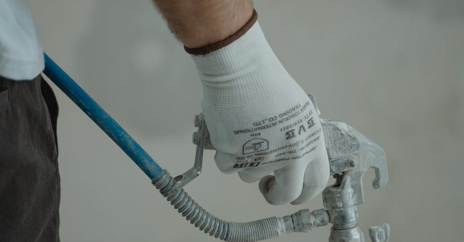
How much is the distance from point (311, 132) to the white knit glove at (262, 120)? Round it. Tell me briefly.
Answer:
It comes to 0.06 meters.
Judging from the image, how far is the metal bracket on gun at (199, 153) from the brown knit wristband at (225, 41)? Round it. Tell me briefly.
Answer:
I'd say 0.15 meters.
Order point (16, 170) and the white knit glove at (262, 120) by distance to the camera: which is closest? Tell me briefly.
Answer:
Closer: point (16, 170)
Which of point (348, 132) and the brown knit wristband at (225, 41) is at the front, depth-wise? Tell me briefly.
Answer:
The brown knit wristband at (225, 41) is closest.
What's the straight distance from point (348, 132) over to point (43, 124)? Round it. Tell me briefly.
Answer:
About 0.35 meters apart.
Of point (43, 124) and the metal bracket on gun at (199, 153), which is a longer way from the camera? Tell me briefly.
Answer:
The more distant is the metal bracket on gun at (199, 153).
